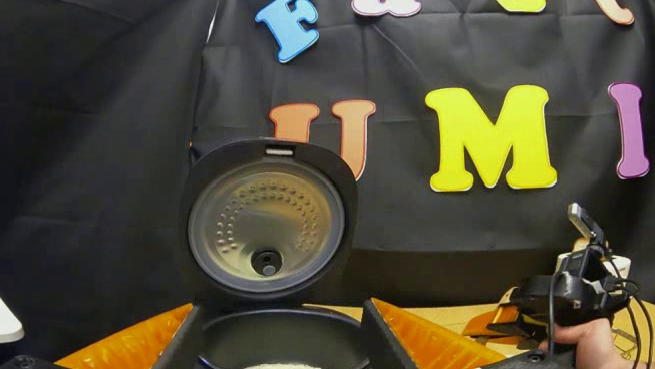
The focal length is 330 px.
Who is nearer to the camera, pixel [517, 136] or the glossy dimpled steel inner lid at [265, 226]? The glossy dimpled steel inner lid at [265, 226] is in front.
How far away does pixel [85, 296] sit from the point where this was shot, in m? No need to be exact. Depth: 0.64 m.
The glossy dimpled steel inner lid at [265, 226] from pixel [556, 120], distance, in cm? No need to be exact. It's about 72 cm.
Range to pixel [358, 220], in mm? About 784 mm.
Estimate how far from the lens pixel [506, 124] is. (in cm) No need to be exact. 67 cm.
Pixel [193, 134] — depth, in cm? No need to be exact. Pixel [193, 134] sits about 92 cm away.
